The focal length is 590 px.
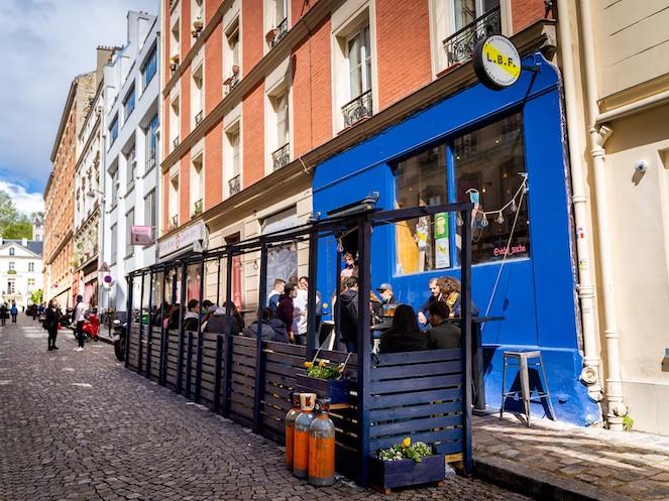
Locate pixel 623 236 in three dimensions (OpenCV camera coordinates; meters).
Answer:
(3.15, -0.15, 6.50)

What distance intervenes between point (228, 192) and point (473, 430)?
12.6m

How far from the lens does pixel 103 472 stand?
5202 millimetres

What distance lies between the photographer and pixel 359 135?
10.9m

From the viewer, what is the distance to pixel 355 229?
5409 mm

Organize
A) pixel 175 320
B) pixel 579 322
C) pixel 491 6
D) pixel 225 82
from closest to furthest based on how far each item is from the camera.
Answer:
1. pixel 579 322
2. pixel 491 6
3. pixel 175 320
4. pixel 225 82

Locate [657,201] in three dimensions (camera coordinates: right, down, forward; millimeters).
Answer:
(3356, -514, 6204)

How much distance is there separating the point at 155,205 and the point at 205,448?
21.4m

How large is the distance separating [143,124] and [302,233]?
2488cm

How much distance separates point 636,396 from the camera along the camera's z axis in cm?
621

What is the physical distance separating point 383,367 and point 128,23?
1319 inches

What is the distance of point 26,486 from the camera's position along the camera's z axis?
4830mm

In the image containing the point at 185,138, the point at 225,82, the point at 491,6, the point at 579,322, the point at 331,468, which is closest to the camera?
the point at 331,468

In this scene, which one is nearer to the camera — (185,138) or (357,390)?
(357,390)

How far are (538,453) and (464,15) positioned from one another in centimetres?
653

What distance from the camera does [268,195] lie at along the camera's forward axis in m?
14.7

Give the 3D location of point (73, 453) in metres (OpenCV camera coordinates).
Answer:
(-2.64, 2.05, 5.88)

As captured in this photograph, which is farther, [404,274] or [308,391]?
[404,274]

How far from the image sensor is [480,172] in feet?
27.6

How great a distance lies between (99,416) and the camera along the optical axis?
25.5 ft

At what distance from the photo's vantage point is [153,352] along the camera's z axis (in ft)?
37.5

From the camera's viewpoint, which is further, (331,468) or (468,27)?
(468,27)

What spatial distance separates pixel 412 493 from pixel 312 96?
9767 mm
